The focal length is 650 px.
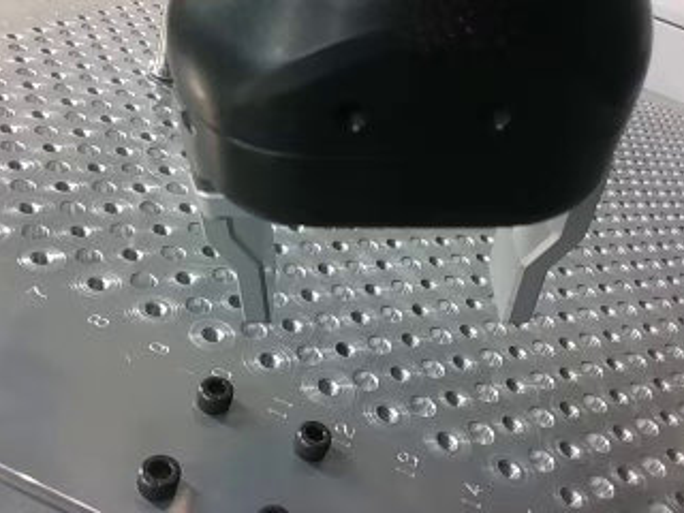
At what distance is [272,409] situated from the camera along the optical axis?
0.19 m

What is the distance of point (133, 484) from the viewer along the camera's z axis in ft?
0.51

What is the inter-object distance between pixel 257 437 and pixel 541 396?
0.354 feet

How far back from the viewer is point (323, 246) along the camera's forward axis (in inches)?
10.42

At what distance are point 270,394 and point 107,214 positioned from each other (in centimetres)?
9.7

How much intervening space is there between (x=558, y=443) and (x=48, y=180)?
0.20 m

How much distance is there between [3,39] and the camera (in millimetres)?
329

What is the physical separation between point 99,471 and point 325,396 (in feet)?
0.23

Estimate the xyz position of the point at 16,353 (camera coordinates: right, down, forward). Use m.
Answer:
(-0.088, 0.026, 0.175)

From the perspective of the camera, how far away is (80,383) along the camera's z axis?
17.3 centimetres

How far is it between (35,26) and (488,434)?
0.32 meters

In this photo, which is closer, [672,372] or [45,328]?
[45,328]

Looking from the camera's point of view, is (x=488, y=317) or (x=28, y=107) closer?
(x=488, y=317)

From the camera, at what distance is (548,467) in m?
0.20

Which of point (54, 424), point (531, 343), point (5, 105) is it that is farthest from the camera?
point (5, 105)

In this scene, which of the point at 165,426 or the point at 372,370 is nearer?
the point at 165,426

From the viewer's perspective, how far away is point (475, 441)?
0.659 feet

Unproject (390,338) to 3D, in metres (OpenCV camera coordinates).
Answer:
(0.017, 0.029, 0.230)

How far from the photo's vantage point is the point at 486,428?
8.16 inches

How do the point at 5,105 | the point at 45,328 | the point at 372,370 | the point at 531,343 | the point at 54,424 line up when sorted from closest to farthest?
the point at 54,424 < the point at 45,328 < the point at 372,370 < the point at 531,343 < the point at 5,105

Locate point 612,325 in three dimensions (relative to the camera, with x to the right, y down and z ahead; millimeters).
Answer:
(118, 30, 285)

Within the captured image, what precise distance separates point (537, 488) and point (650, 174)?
35.6 centimetres

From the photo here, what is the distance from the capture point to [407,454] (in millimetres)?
188
